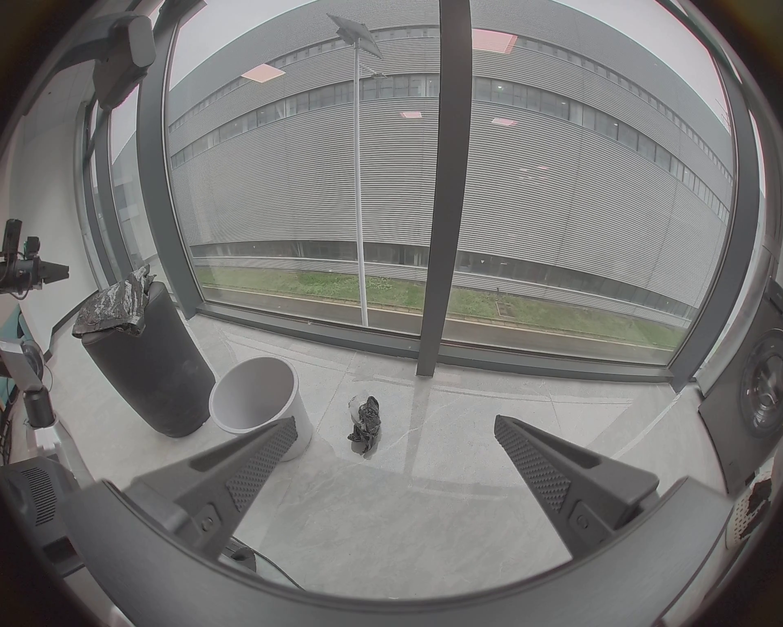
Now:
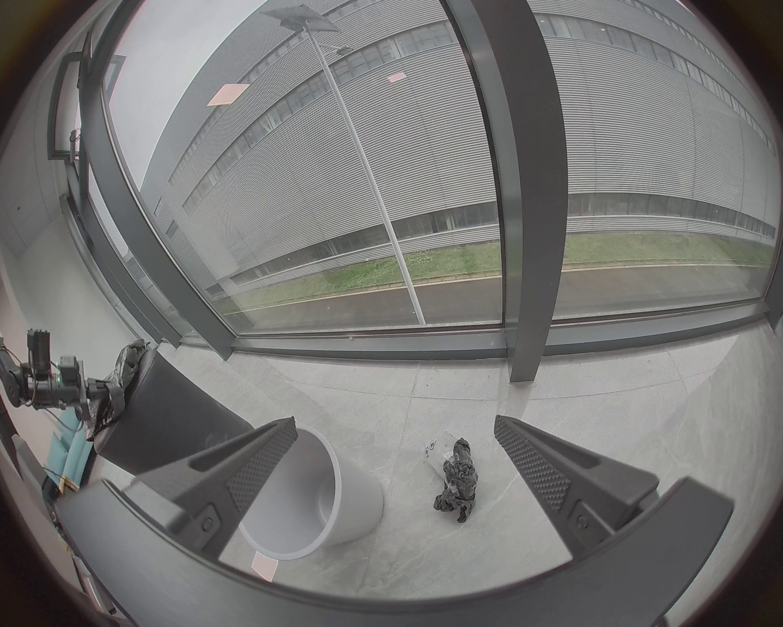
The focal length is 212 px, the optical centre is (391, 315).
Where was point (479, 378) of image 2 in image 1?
[395, 368]
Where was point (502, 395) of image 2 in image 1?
[409, 381]
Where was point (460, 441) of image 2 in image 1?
[372, 397]
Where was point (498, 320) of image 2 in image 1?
[418, 333]
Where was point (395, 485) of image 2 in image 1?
[322, 426]
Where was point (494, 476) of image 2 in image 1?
[393, 429]
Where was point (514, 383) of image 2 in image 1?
[419, 375]
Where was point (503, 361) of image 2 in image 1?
[415, 361]
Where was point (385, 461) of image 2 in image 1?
[317, 410]
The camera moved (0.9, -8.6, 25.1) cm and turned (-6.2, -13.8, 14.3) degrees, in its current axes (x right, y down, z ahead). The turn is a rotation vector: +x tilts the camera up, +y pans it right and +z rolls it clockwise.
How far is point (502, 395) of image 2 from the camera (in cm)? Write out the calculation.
Match in image 1: (409, 381)
Lens distortion: too large to triangulate
Estimated depth ≈ 48.0 cm
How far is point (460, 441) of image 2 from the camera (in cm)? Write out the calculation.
Match in image 1: (372, 397)
Lens distortion: too large to triangulate
Estimated depth ≈ 38.5 cm
